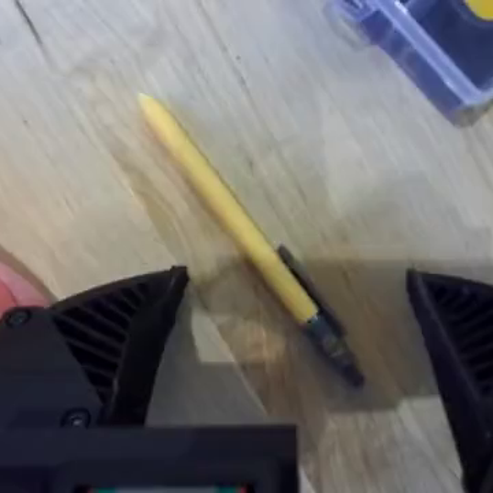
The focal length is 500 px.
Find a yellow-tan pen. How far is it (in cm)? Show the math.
Pixel: (322, 330)
Edges: (139, 96), (362, 381)
Size in pixels = √((362 − 139)² + (381 − 96)²) = 362 px
Physical size ≈ 14.8 cm
Depth = focal length × physical size ÷ size in pixels = 500 × 14.8 ÷ 362 = 20.4 cm
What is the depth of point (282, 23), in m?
0.211
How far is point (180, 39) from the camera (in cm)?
21.0
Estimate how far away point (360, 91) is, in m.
0.212
